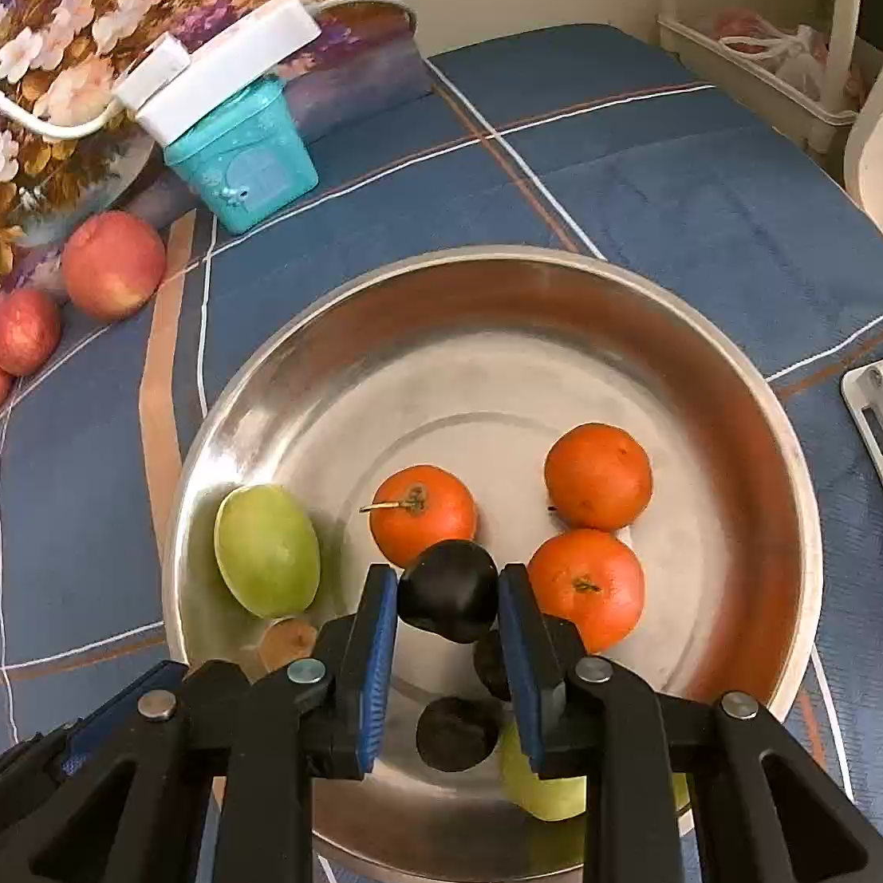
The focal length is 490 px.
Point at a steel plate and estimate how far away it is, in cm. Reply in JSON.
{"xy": [508, 305], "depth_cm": 19.1}
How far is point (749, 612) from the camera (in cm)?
13.1
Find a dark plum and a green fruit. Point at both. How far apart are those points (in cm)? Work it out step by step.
Dark plum: at (448, 592), depth ≈ 11.7 cm
Green fruit: at (266, 549), depth ≈ 15.9 cm
Difference across the image ≈ 6.2 cm
Depth difference = 15.9 - 11.7 = 4.2 cm
Total distance = √(difference across the image² + depth difference²) = √(6.2² + 4.2²) = 7.5 cm
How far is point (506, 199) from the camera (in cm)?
23.4
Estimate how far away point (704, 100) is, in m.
0.240
